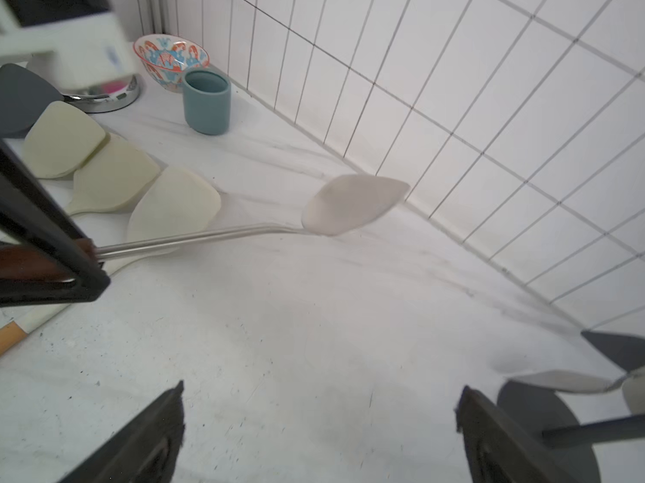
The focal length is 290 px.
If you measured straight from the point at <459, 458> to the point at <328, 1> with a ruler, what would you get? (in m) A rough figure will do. 0.63 meters
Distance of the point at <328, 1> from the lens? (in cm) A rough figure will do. 47 centimeters
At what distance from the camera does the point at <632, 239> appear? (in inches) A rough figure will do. 17 inches
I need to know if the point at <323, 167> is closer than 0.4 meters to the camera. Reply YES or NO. NO
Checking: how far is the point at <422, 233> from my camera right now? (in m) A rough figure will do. 0.52 meters
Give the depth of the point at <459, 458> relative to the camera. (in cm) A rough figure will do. 32 centimeters
